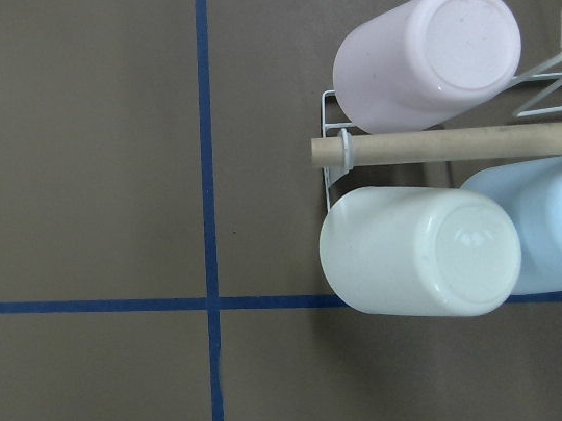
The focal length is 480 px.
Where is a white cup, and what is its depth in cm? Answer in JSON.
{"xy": [406, 251], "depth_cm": 21.7}
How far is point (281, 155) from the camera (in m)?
0.389
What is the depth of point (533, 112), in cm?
35.6
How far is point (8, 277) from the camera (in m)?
0.424
